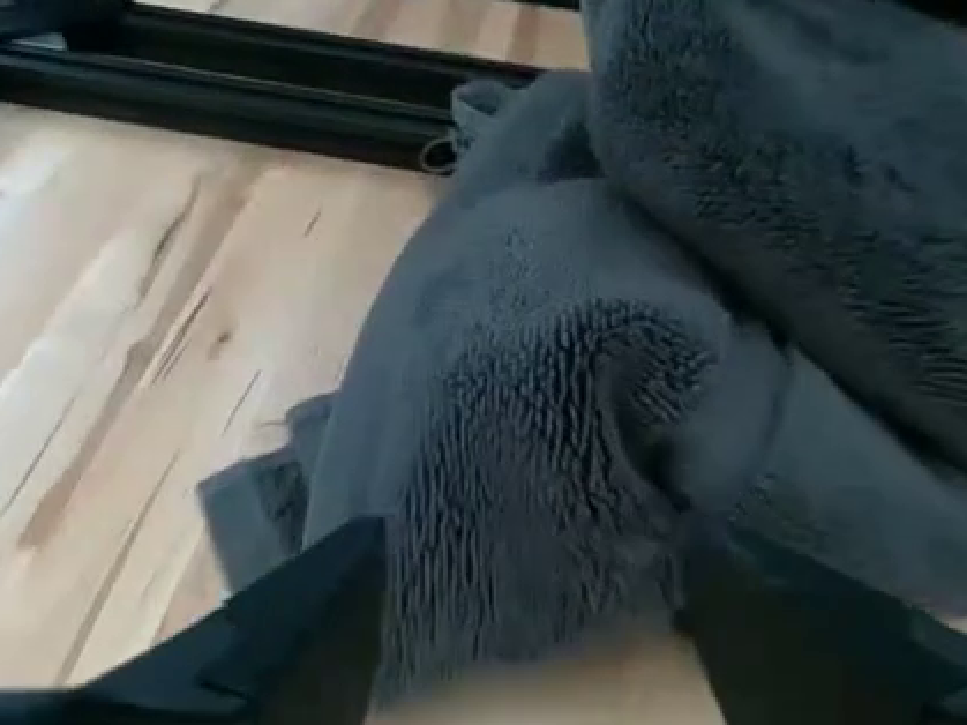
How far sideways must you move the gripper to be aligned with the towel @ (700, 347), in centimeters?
3.8 cm to the right, approximately.
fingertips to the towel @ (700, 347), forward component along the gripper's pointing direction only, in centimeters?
Estimated 5.8 cm.
